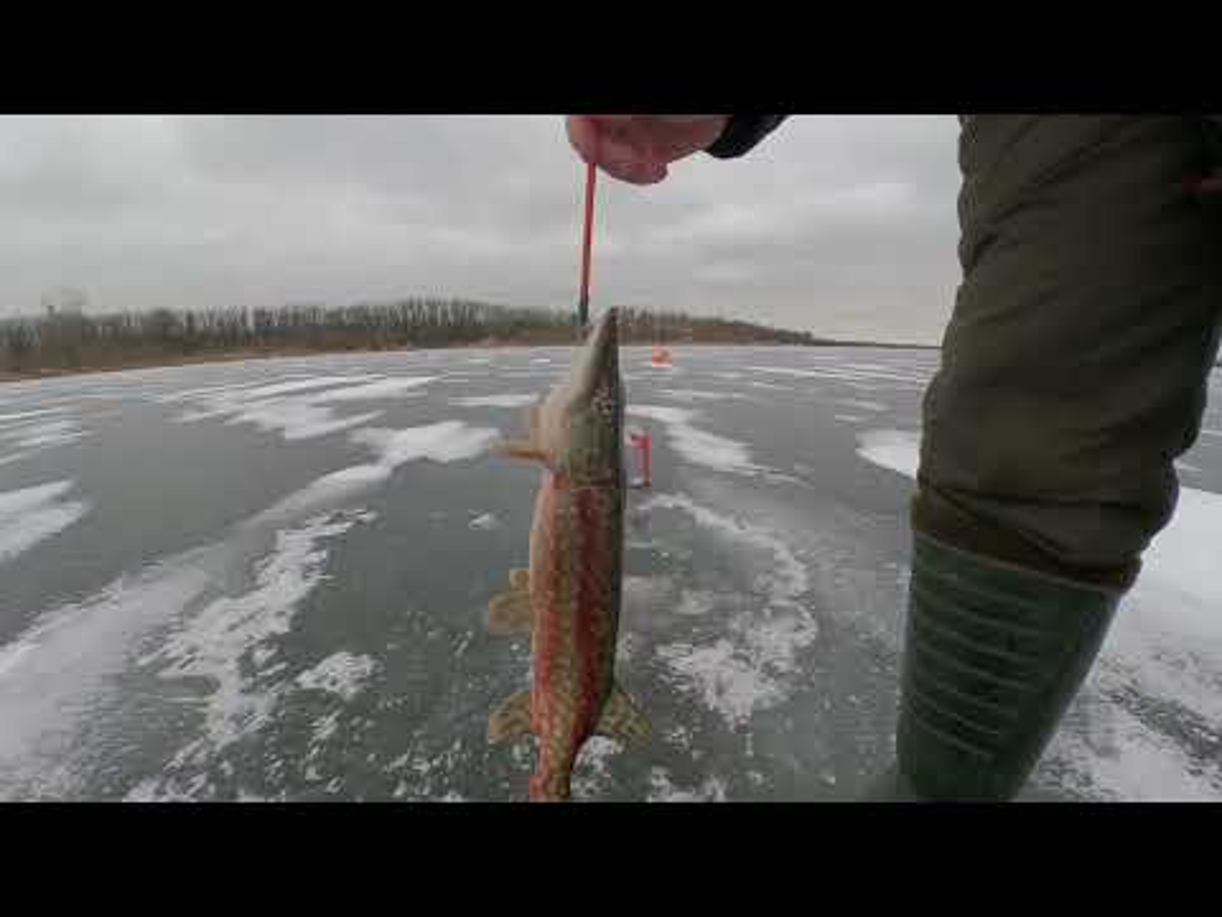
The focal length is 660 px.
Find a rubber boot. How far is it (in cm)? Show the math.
Location: (986, 673)
Edges: (933, 801), (1029, 571)
Apparent size = sqrt((1029 - 933)**2 + (801 - 571)**2) = 249 px
Actual size ~ 18.2 cm
Distance = focal length * actual size / apparent size = 660 * 18.2 / 249 = 48.2 cm
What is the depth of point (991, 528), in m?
0.473
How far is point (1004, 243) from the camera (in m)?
0.459
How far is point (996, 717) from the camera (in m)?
0.483
